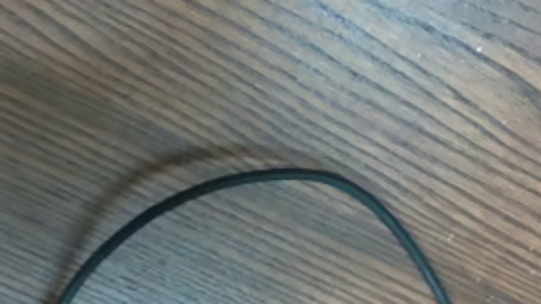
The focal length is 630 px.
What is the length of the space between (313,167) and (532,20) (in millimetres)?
84

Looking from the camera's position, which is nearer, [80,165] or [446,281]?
[80,165]

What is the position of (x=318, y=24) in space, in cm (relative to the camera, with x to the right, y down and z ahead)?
(1.5, -4.0, 20.2)

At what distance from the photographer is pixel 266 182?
0.212 m

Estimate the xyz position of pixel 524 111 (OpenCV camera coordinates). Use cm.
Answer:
(8.4, -1.3, 21.6)

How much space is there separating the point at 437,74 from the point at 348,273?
7.4 centimetres

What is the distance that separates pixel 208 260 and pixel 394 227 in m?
0.065

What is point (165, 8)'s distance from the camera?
0.196 meters

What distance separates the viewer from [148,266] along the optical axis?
0.704ft

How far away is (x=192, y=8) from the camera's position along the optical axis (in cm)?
19.7

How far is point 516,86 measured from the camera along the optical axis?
21.4cm

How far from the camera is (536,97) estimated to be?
0.215 meters

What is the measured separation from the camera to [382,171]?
215 millimetres

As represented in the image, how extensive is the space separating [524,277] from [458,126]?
63 millimetres

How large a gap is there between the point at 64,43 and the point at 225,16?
0.167 ft

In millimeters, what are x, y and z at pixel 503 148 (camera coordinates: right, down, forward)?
(78, -1, 218)

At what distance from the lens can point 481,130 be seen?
0.708ft

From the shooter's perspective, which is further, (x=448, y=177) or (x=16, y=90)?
(x=448, y=177)

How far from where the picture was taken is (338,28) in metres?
0.203

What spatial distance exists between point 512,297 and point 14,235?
0.178 m
